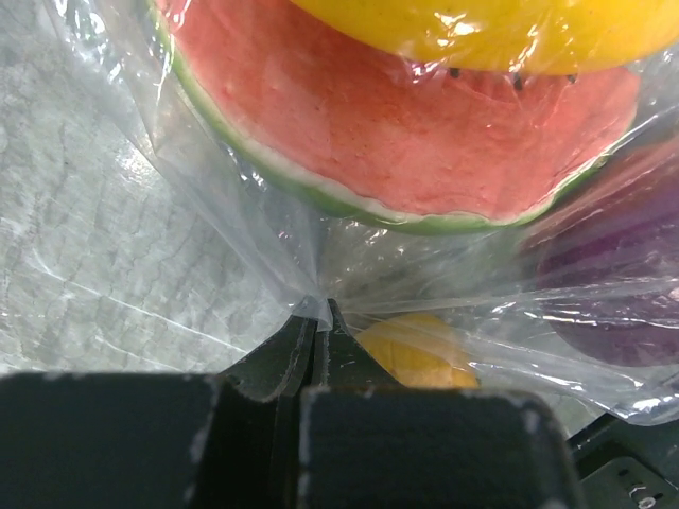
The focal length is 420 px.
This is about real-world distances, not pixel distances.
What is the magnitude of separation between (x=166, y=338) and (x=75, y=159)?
76 mm

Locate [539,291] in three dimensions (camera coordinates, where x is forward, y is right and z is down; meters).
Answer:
(0.164, 0.080, 0.013)

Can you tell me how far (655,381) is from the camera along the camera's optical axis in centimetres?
20.7

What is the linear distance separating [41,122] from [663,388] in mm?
294

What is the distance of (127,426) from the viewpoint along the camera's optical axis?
0.101 ft

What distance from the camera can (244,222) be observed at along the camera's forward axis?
0.144 m

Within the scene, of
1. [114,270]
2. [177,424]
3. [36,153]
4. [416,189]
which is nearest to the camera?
[177,424]

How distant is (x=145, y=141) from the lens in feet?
0.437

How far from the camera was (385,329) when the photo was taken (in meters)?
0.161

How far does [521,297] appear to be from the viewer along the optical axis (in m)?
0.168

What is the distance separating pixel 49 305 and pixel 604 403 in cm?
26.1

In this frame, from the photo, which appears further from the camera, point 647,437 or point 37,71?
point 647,437

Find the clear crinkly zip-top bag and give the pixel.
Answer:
(278, 235)

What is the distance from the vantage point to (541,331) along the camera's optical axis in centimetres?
17.9

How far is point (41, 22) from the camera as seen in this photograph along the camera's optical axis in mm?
117

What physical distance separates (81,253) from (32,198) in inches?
0.94

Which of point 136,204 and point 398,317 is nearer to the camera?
point 136,204

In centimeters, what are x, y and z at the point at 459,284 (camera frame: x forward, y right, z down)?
(16.4, 4.8, 1.1)
